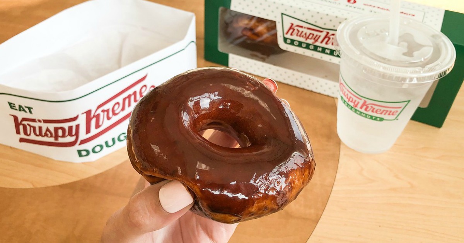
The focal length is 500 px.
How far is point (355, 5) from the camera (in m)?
0.409
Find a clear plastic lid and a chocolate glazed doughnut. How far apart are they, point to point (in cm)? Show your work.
Clear plastic lid: pixel (400, 58), depth ≈ 35.5 cm
Chocolate glazed doughnut: pixel (213, 163), depth ≈ 25.1 cm
Gap in the image plane ≈ 14.5 cm
Depth gap = 35.5 - 25.1 = 10.4 cm
Total distance = √(gap in the image plane² + depth gap²) = √(14.5² + 10.4²) = 17.8 cm
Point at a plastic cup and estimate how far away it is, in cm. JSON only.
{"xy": [385, 78], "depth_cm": 35.0}
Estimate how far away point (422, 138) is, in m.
0.421
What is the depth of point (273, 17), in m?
0.419
